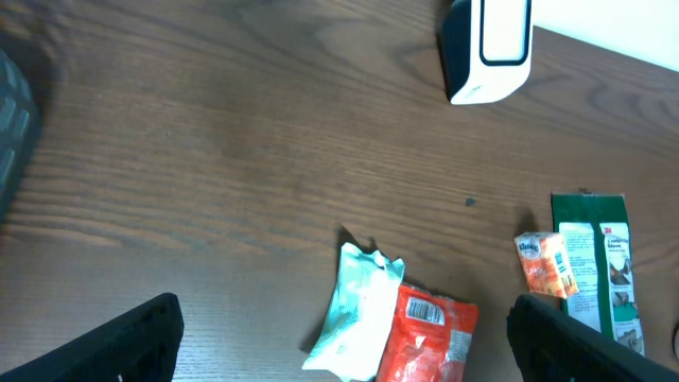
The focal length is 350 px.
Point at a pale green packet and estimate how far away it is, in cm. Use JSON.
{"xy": [347, 350], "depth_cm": 33.6}
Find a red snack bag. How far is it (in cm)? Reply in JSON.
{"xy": [435, 319], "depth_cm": 36.5}
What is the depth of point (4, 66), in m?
0.252
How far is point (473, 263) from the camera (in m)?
0.424
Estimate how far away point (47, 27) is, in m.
0.313
